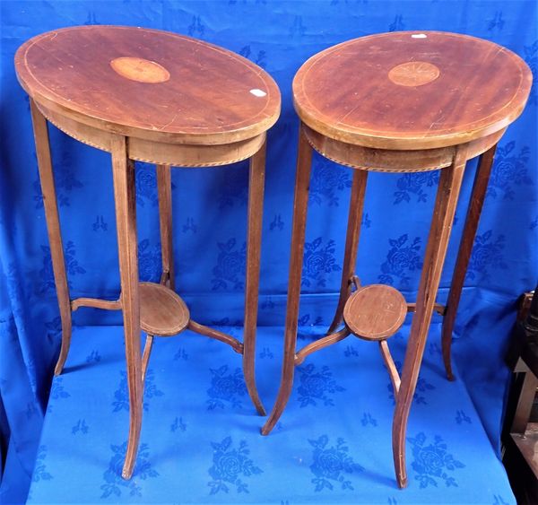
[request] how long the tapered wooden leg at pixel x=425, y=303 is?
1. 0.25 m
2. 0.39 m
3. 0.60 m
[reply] 3.
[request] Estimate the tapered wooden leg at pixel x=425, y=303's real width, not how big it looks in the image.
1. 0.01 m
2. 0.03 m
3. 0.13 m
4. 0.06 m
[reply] 2.
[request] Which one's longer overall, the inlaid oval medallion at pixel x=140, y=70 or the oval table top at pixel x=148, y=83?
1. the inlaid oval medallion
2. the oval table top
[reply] 2.
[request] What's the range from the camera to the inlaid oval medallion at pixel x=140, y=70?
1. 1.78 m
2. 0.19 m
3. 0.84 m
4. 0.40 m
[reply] 1.
